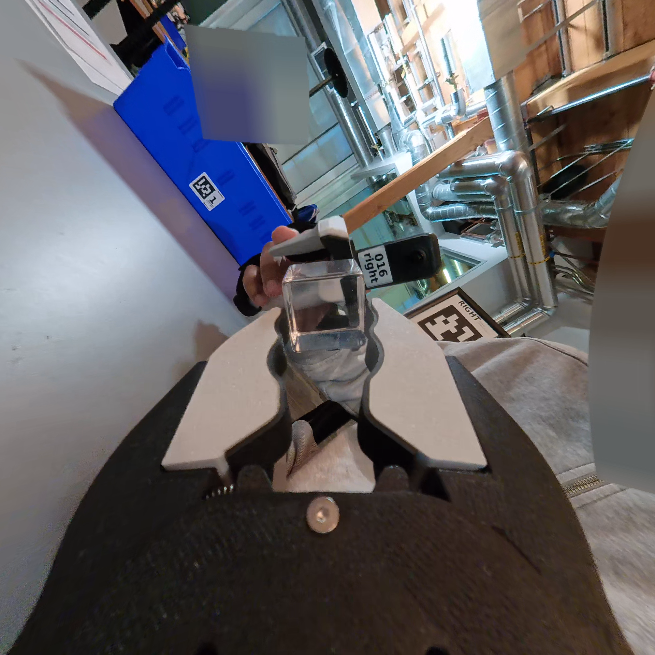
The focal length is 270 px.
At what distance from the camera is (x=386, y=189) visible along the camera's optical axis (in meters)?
2.764

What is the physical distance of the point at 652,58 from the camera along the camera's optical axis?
5.287ft

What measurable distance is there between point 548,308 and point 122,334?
139.50 inches

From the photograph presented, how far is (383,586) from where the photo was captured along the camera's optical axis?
42mm

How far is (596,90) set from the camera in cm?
194.6

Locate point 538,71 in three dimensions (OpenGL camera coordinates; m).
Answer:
(1.917, 2.323, -2.496)

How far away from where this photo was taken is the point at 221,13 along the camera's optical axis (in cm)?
481.2

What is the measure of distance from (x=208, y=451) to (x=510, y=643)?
61mm

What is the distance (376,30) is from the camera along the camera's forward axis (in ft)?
11.615

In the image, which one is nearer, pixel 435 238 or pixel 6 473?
pixel 6 473

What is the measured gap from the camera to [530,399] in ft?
0.968

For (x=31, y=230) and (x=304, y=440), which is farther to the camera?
(x=304, y=440)

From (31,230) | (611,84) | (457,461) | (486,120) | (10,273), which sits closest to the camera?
(457,461)

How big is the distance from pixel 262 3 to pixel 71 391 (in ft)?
25.260

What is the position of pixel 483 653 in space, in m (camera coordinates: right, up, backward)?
(0.021, -0.043, -0.036)

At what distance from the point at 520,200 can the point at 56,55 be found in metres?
2.877

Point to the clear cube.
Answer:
[324,306]

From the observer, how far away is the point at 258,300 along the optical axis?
268 millimetres
